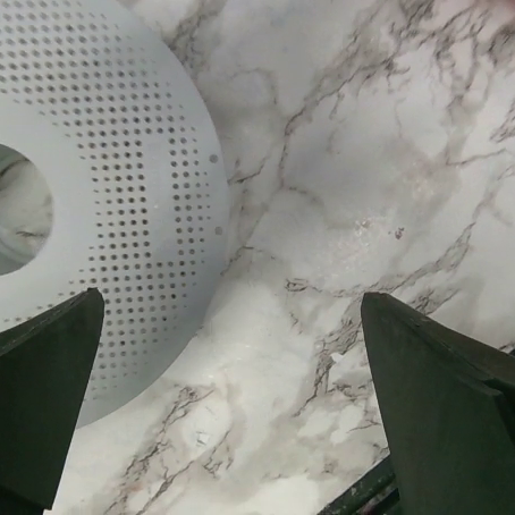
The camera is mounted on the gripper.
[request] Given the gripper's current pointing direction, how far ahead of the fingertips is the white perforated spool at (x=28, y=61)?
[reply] 8.7 cm
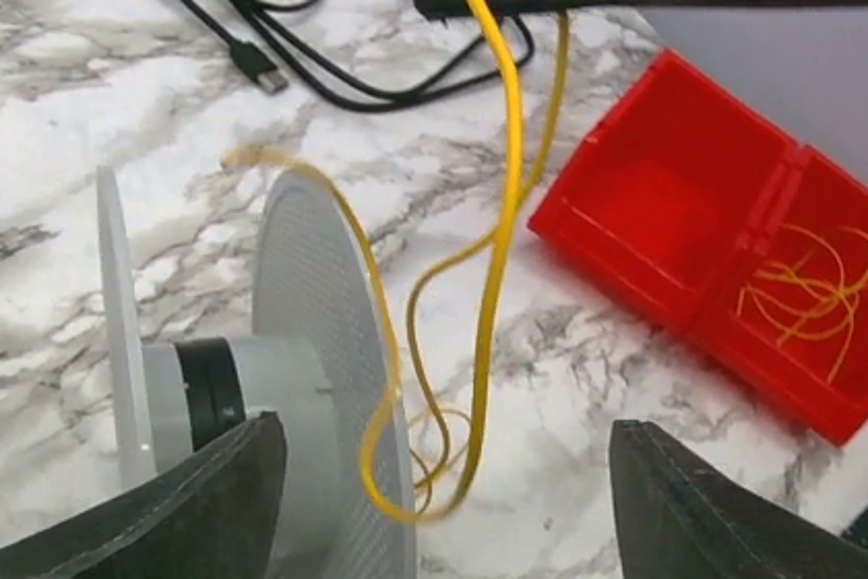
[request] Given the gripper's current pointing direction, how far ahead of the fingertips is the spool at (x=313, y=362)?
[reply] 9.1 cm
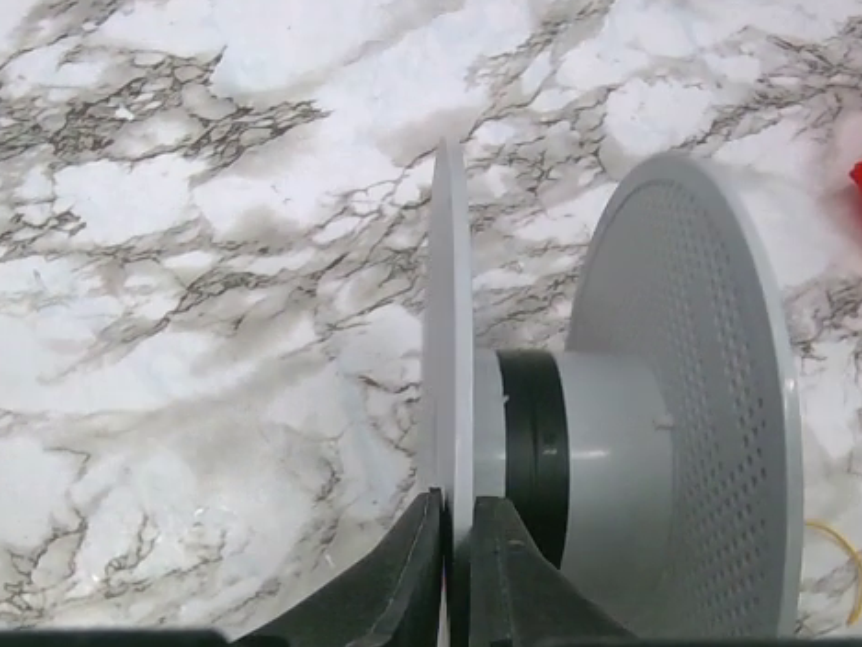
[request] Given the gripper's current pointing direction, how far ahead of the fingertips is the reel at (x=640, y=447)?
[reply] 3.7 cm
